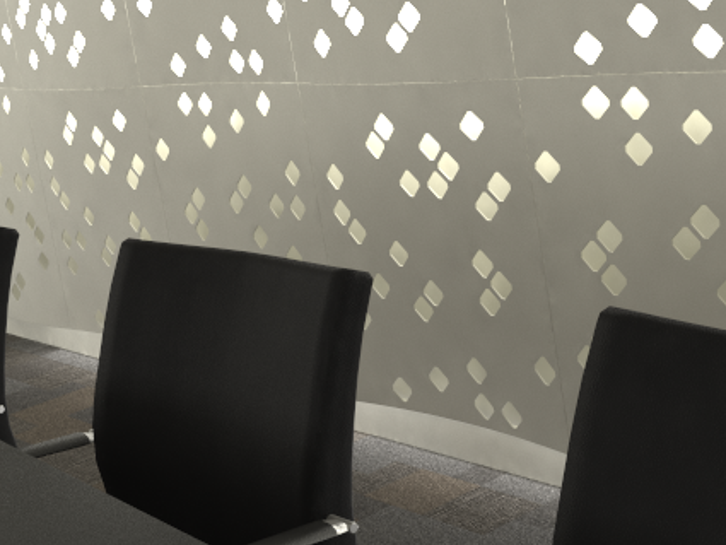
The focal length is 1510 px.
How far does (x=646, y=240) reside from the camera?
2.36m

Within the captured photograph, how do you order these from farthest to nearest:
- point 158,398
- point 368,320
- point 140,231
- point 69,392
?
point 69,392, point 140,231, point 368,320, point 158,398

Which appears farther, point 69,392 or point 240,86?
point 69,392

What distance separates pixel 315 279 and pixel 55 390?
100 inches

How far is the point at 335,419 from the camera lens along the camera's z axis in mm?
1390

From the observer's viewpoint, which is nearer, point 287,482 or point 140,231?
point 287,482

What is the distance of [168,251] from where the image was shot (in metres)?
1.64

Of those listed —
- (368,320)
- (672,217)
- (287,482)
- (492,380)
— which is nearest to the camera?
(287,482)

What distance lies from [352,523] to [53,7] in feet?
8.17

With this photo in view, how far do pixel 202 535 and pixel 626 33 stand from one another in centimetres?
109

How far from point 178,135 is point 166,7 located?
0.95ft

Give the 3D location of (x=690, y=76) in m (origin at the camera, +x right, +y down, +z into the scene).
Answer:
(0.48, -0.29, 2.23)

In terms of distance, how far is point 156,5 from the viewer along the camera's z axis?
3258mm

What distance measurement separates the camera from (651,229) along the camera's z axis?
2.35 m

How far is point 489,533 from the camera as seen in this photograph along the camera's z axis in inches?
104

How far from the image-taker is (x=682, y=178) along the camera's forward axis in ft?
7.49

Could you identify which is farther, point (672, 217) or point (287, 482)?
point (672, 217)

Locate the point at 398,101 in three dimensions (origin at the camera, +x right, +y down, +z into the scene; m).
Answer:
(0.06, -0.30, 2.68)

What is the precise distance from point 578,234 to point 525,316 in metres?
0.22

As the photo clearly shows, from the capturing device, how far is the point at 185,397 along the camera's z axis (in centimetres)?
159

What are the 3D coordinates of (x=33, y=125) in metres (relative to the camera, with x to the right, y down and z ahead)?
(-0.85, -0.38, 3.85)

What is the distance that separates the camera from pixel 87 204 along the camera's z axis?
12.3ft

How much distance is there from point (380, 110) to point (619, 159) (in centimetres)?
53
